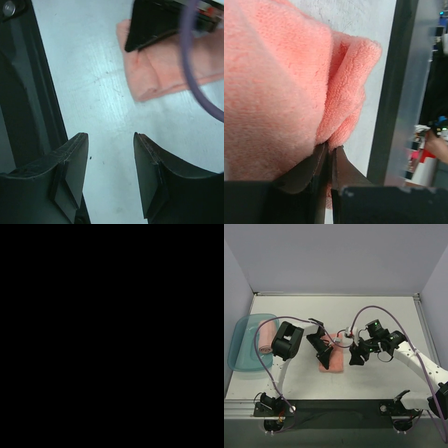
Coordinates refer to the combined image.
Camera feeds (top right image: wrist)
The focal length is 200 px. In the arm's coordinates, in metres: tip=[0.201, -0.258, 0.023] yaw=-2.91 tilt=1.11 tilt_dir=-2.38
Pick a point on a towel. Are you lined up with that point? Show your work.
Towel: pixel (250, 85)
Going straight down, the gripper lands at: (312, 141)
Error right in the image ~ -0.059 m
Error up in the image ~ 0.057 m
Image right, in the arm's axes = (cos(yaw), sin(yaw)) = (cos(-2.91), sin(-2.91)) = (-0.973, -0.230)
Image up, in the arm's axes = (-sin(yaw), cos(yaw)) = (0.230, -0.973)
Move = error right * image right + error up * image up = -0.059 * (-0.973, -0.230) + 0.057 * (0.230, -0.973) = (0.071, -0.042) m
Goal = tip + move = (0.201, -0.258) + (0.071, -0.042) = (0.272, -0.300) m
Length of the move = sqrt(0.071**2 + (-0.042)**2) = 0.082 m
Lined up (within 0.02 m)? 0.082 >= 0.02, so no
